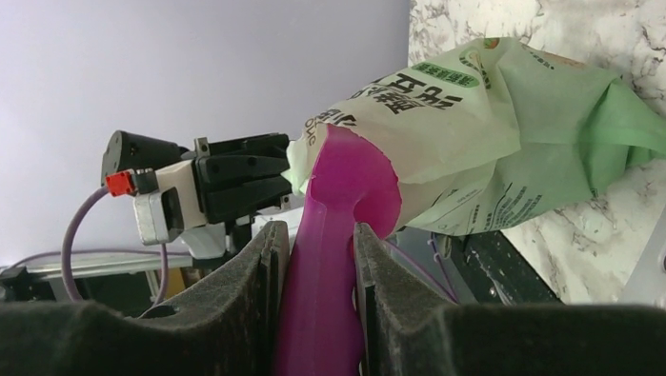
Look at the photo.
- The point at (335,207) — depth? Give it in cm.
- About 15.9 centimetres
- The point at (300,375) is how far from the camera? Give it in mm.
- About 87 millimetres
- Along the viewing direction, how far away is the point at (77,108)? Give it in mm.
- About 803 millimetres
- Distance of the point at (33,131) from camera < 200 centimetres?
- Yep
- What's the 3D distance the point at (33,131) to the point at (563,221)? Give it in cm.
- About 92.6 centimetres
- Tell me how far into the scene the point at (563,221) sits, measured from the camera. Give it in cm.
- About 37.4 centimetres
